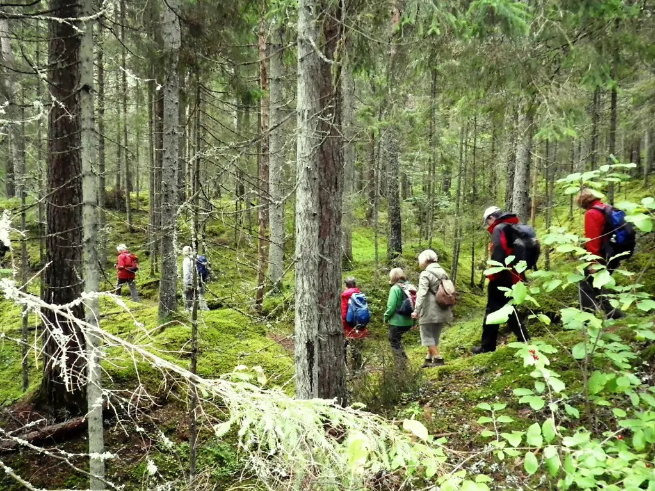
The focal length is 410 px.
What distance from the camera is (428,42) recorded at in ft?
18.5

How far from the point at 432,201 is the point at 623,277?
7.57 metres

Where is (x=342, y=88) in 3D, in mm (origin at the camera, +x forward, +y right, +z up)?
(4738, 178, 1816)

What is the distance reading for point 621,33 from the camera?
5.33 m

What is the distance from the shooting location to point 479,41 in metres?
5.63

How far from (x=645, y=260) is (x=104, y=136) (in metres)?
9.13

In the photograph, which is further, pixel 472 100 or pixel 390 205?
pixel 390 205

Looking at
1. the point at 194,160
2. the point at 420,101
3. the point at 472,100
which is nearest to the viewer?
the point at 194,160

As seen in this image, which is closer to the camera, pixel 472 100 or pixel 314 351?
pixel 314 351

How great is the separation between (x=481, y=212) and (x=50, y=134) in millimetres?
13753

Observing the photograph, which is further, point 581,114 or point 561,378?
point 581,114

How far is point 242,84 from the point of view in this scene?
24.7ft

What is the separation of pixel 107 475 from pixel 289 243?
11.3 metres

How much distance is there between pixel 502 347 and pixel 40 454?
6.16 metres

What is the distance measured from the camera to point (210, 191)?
4.80m

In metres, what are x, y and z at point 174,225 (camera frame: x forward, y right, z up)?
(3.18, -1.19, 0.15)

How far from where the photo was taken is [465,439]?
13.9 feet

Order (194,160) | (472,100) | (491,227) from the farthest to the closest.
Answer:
(472,100), (491,227), (194,160)

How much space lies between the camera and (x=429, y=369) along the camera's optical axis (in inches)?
256

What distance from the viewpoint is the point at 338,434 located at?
4.28 meters

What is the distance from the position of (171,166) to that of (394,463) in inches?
272

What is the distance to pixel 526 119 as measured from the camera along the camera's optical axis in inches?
332

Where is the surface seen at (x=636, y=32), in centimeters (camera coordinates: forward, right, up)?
(537, 405, 279)
